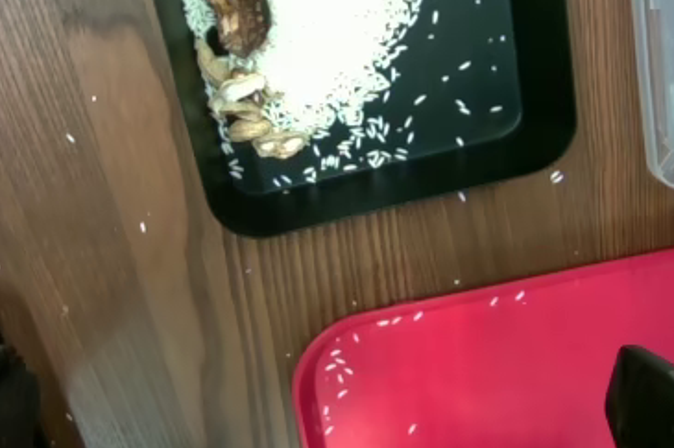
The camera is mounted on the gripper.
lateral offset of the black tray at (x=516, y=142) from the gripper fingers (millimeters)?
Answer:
right by 109
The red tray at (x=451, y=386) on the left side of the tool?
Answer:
nope
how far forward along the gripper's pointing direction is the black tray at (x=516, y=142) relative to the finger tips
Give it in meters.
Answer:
0.239
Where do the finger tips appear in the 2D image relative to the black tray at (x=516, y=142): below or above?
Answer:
below
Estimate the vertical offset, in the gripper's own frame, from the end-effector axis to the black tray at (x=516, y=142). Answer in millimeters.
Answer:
down by 65
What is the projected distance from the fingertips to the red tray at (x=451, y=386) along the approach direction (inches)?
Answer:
8.2
